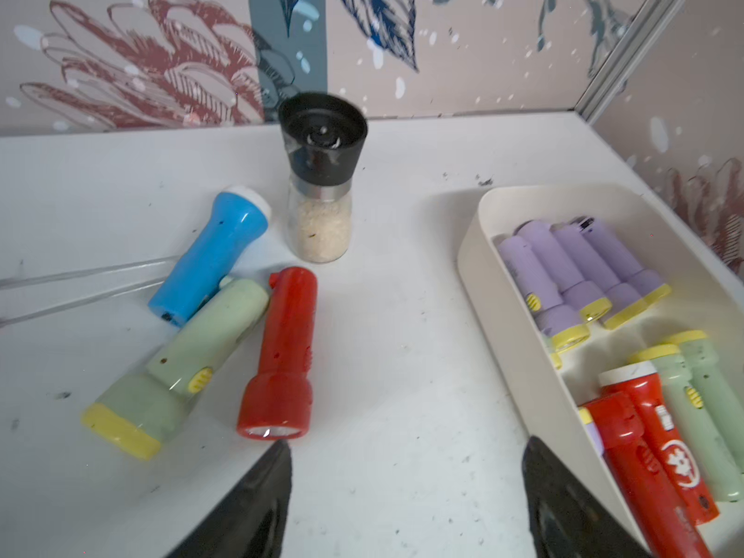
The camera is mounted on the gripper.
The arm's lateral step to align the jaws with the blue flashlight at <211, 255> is 152 millimeters to the left.
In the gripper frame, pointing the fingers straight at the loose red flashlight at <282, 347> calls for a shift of 88 millimeters to the left and 58 millimeters down.
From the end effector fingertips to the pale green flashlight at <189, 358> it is 179 millimeters.
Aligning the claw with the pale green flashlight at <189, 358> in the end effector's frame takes 142 millimeters to the left and 51 millimeters down.
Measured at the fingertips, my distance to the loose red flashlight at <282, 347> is 156 millimeters.
